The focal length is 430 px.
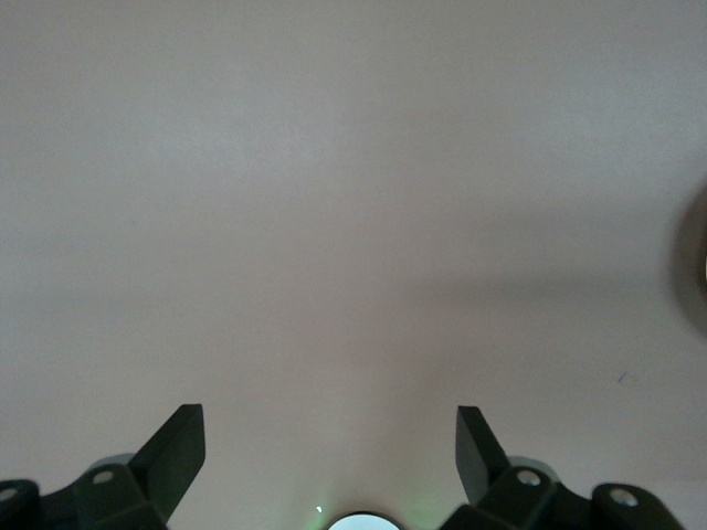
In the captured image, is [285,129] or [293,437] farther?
[293,437]

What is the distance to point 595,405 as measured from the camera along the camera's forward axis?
638 millimetres

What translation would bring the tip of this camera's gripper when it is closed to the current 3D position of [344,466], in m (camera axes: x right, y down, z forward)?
(-0.011, 0.256, 0.525)

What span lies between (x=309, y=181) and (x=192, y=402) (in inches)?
15.68

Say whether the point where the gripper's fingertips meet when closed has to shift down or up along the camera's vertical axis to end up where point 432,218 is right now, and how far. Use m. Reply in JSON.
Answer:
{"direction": "up", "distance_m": 0.133}

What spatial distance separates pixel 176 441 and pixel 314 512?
68.4 centimetres

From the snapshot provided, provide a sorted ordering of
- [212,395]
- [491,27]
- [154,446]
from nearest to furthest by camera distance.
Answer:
[154,446]
[491,27]
[212,395]

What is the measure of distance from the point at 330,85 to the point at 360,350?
374 mm

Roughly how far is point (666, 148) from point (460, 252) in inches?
11.61

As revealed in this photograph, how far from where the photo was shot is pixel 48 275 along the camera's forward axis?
0.65m

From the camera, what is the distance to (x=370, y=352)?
0.64m

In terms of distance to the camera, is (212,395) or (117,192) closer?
(117,192)

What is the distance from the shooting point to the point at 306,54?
553mm

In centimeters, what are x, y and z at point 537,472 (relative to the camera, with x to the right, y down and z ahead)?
(4.5, 5.1, 10.6)

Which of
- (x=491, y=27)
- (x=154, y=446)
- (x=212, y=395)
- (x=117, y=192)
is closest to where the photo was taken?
(x=154, y=446)

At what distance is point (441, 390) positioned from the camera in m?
0.65

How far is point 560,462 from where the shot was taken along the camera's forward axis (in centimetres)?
66.3

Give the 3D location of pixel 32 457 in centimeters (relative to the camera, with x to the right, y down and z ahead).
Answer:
(-55.3, 32.1, 72.5)

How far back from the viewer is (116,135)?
1.947 ft

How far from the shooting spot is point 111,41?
566 mm

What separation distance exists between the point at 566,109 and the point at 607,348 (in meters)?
0.34

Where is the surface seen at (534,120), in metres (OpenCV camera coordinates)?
(0.230, -0.194, 0.554)

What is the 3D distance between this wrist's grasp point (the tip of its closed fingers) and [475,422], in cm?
5.9

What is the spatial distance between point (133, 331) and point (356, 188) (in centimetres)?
41.0

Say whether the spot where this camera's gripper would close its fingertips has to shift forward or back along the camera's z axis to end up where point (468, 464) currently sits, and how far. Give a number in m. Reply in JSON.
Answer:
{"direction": "back", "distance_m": 0.031}

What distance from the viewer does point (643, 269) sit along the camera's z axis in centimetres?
58.9
